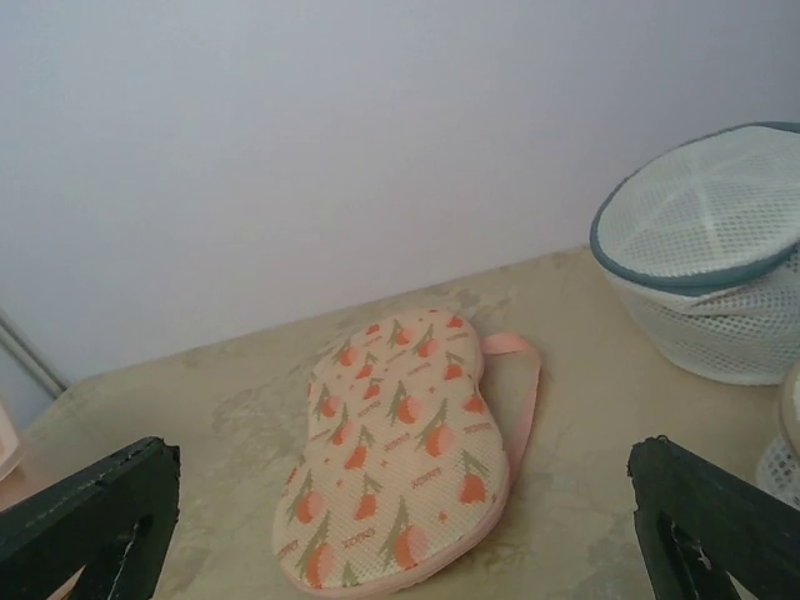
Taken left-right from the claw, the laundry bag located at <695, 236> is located 18 cm right.
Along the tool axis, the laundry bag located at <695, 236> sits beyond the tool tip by 22 cm.
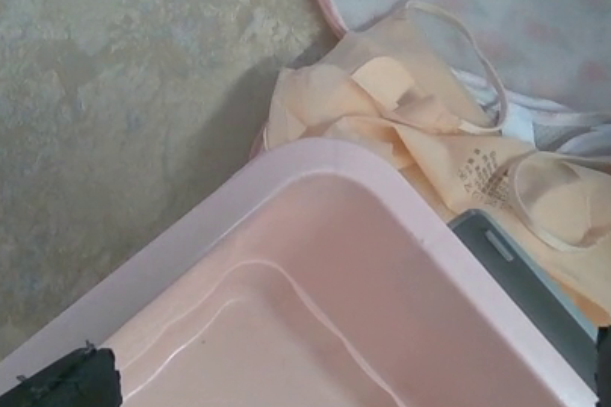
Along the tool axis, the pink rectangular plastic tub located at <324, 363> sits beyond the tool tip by 15 cm.
